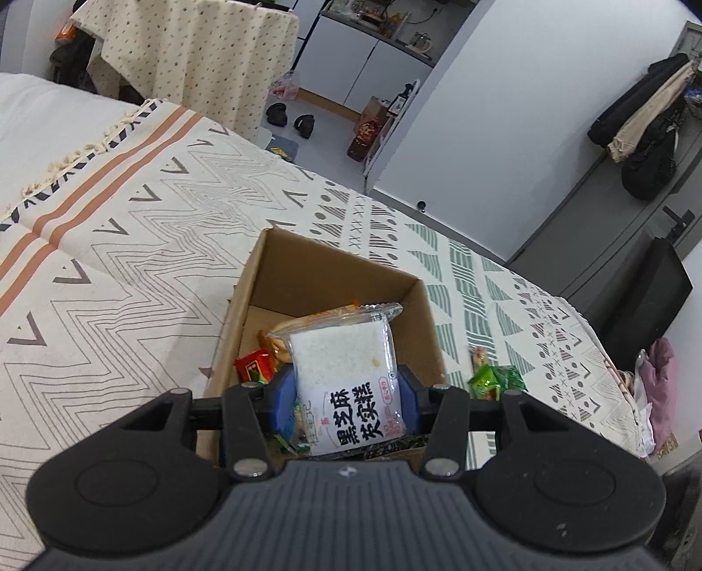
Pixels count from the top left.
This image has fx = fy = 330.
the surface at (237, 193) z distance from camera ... 444 mm.
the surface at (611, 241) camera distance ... 1081 mm.
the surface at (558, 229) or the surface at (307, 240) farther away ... The surface at (558, 229).
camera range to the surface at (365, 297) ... 316 mm.
